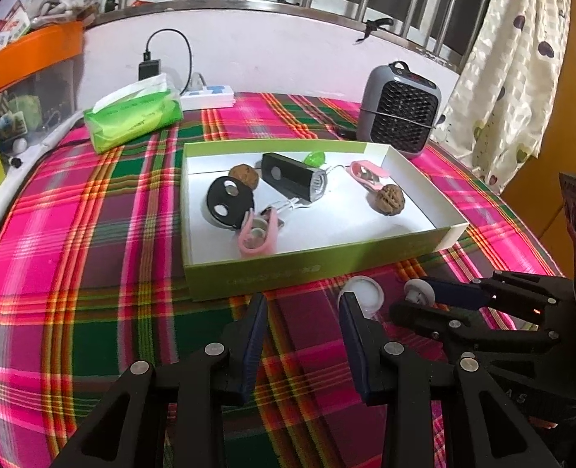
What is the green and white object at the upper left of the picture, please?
A soft pack of tissues
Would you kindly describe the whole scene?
A table is covered with a colourful plaid cloth, and an open box holding an assortment of small items sits in the middle. Black gripper fingers reach in from the bottom and right, near a small round white object. Behind the box are a few more items, including a grey device with a grille, and a pale patterned curtain hangs at the right.
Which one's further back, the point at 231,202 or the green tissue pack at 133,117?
green tissue pack
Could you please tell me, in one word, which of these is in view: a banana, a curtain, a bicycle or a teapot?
Curtain
